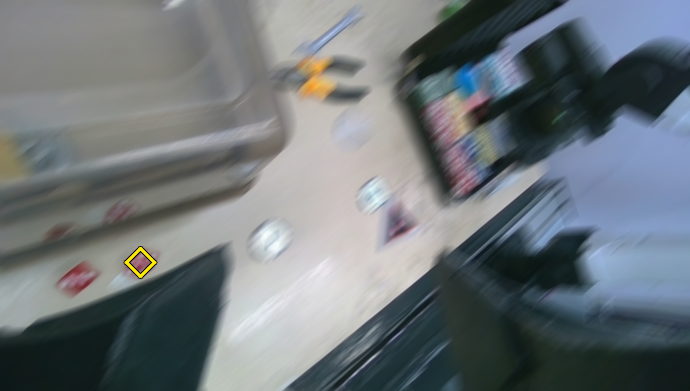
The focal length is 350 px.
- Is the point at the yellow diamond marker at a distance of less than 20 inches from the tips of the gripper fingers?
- yes
